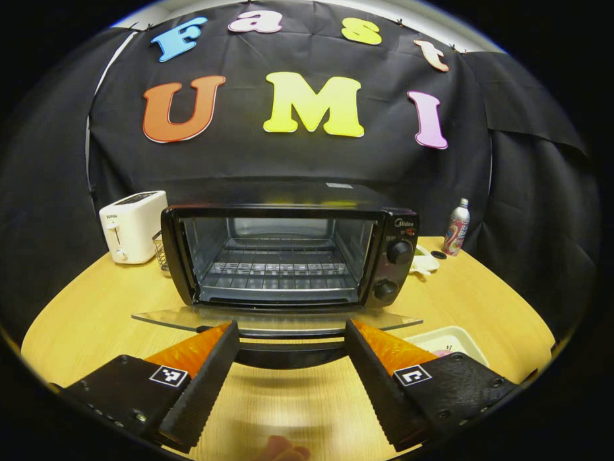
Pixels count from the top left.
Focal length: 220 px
The distance from the camera to point [341, 84] is 57 cm.
The actual distance between point [459, 299] and point [200, 356] is close to 46 cm.
The depth of point [413, 98] is 59 cm.
